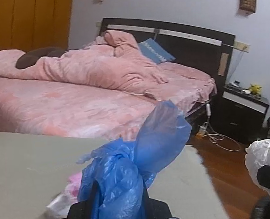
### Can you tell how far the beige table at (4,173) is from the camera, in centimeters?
31

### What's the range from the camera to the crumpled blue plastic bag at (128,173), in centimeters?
11

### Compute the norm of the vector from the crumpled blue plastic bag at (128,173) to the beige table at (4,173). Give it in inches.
13

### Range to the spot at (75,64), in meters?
1.10

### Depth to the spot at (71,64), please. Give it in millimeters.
1103

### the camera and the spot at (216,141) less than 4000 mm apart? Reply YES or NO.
YES

